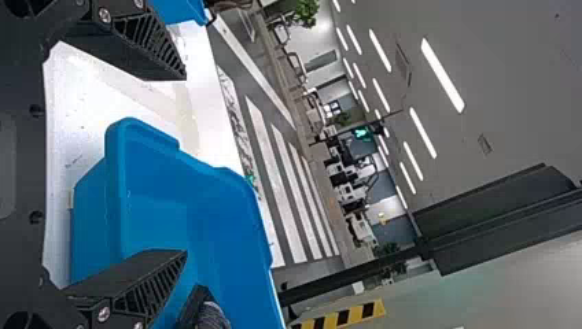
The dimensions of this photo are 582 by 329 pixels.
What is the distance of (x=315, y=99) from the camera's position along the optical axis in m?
8.332

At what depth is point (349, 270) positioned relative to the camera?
152.3cm

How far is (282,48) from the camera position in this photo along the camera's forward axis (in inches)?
315.07

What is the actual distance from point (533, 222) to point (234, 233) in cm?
158.8

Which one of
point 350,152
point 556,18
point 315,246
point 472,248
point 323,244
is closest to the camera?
point 472,248

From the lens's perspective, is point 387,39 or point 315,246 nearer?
point 315,246

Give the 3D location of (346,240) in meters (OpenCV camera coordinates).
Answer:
(1.238, 1.889, 7.247)

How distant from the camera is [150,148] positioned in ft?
0.842

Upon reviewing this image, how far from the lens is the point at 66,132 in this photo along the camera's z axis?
25.9cm

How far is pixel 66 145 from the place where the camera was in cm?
25.3

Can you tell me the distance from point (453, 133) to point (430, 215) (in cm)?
392.6

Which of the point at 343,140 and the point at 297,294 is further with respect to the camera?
the point at 343,140

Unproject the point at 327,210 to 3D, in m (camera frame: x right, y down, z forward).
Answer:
(0.754, 1.129, 7.108)

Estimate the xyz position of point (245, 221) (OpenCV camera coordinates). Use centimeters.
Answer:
(-6.8, 7.9, 40.2)

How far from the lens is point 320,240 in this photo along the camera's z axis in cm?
500.8

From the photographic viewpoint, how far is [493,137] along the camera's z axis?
3729 mm

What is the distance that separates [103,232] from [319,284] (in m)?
1.487

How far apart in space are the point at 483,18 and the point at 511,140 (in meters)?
1.388

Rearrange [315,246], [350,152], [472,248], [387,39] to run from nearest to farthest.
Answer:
[472,248] → [315,246] → [387,39] → [350,152]

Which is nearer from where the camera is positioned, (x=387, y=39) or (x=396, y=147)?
(x=387, y=39)

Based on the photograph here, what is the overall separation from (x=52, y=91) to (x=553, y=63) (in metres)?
3.213

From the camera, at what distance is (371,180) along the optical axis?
9.472m

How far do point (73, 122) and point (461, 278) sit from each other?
7.655ft
